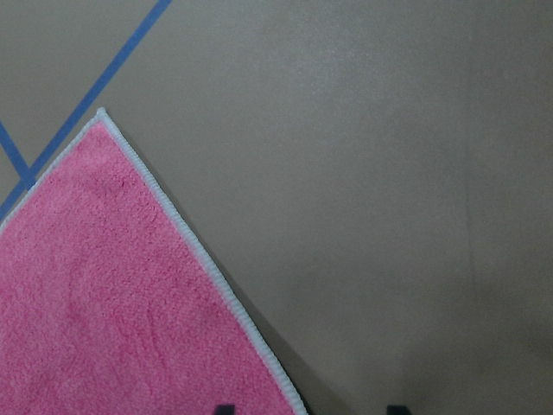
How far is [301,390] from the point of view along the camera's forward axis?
174 mm

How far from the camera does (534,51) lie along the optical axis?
0.534 feet

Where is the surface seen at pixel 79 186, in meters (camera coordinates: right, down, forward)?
(-0.125, -0.013, 0.253)

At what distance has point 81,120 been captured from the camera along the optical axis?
0.27 m

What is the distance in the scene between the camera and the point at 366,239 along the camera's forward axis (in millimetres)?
176

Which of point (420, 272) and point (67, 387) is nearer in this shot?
point (420, 272)

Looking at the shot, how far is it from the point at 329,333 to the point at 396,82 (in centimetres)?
11.8

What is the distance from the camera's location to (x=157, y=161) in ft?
0.77

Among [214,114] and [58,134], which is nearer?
[214,114]

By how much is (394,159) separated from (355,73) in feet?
0.16

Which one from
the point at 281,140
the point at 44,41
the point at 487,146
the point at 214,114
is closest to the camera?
the point at 487,146

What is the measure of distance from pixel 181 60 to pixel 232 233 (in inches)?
4.52

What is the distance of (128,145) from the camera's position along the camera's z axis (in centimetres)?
24.3

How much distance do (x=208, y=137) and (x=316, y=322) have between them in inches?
4.51

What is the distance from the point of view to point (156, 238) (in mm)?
219

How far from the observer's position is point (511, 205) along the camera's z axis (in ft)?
0.51

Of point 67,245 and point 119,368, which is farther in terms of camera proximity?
point 67,245

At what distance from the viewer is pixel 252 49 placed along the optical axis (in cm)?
22.2

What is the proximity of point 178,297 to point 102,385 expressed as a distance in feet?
0.22

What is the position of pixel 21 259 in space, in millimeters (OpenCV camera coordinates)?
(-168, 35, 261)

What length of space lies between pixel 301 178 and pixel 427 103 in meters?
0.07

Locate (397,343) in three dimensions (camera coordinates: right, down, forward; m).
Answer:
(0.049, 0.056, 0.163)

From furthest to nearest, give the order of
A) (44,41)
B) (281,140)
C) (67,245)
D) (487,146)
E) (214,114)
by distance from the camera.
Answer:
(44,41)
(67,245)
(214,114)
(281,140)
(487,146)
